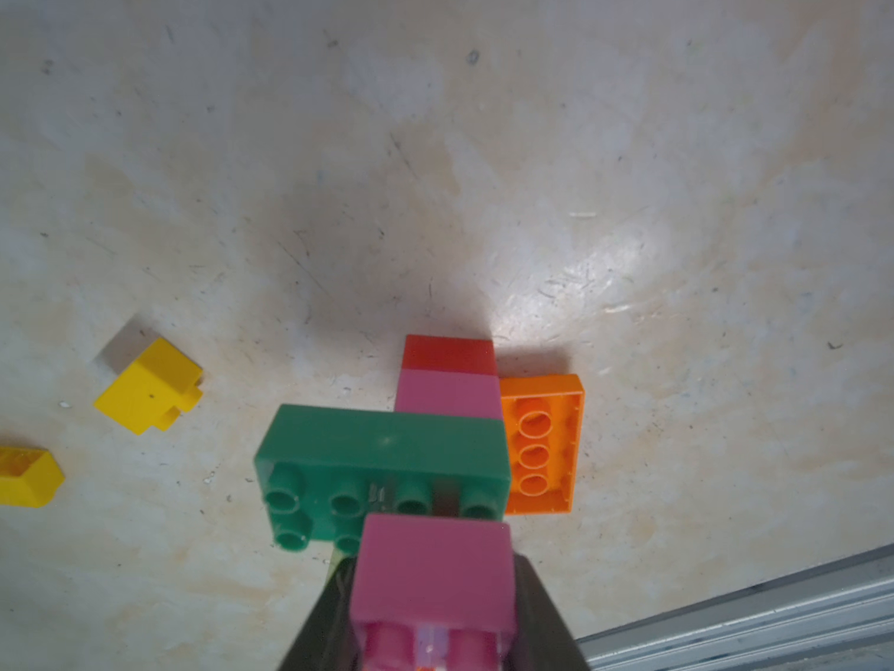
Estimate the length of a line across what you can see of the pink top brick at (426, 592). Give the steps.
Physical span ≈ 2.9 cm
Opposite edges: (352, 592), (514, 592)
Span in pixels = 514 - 352 = 162 px
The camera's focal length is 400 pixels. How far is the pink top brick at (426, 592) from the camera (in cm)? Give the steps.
Depth = focal length * physical span / span in pixels = 400 * 2.9 / 162 = 7.2 cm
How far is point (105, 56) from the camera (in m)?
0.103
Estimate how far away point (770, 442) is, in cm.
16.5
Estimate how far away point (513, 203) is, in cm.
11.8
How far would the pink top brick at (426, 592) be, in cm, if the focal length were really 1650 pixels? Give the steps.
Depth = focal length * physical span / span in pixels = 1650 * 2.9 / 162 = 29.5 cm
